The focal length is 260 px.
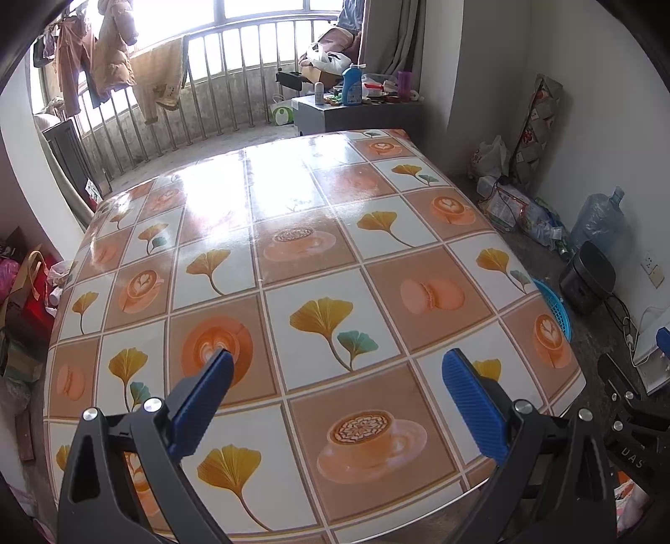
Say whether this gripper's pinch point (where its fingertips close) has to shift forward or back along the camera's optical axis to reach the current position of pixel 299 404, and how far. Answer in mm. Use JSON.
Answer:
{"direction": "forward", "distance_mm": 34}

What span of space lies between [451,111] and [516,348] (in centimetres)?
127.1

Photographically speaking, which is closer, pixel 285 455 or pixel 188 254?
pixel 285 455

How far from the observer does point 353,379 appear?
0.576 feet

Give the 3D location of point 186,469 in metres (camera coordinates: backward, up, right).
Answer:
(-0.124, -0.136, -0.108)

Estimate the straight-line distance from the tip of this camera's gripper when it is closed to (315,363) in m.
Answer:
0.061

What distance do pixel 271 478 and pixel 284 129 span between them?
7.172 ft

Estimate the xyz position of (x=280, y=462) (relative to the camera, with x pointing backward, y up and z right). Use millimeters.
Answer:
(-136, -120, -37)

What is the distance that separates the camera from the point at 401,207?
0.988 feet

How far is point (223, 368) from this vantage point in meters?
0.096

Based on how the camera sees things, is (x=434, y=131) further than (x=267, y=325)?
Yes

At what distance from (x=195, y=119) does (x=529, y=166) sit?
8.285 ft

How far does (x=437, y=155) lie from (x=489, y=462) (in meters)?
1.414

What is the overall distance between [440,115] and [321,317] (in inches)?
52.41

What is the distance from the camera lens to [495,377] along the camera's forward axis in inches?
6.56

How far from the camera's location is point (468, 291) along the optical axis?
22.0cm

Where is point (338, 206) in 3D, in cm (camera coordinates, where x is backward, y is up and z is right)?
(-30.4, 9.1, 0.4)

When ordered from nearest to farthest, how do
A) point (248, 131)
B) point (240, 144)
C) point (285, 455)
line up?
point (285, 455) → point (240, 144) → point (248, 131)

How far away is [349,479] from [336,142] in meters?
0.496

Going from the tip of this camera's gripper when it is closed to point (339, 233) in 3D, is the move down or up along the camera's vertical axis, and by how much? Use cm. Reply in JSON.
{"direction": "up", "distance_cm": 8.6}

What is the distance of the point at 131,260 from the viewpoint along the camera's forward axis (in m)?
0.256

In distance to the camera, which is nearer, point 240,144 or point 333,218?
point 333,218

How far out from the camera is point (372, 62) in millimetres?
1006

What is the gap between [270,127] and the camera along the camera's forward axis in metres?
1.863

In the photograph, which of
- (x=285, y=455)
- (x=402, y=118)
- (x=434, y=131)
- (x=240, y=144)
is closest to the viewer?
(x=285, y=455)

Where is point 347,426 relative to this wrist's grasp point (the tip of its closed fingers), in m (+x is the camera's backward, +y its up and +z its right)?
(-0.023, -0.063, 0.008)

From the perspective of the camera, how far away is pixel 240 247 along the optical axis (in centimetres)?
26.3
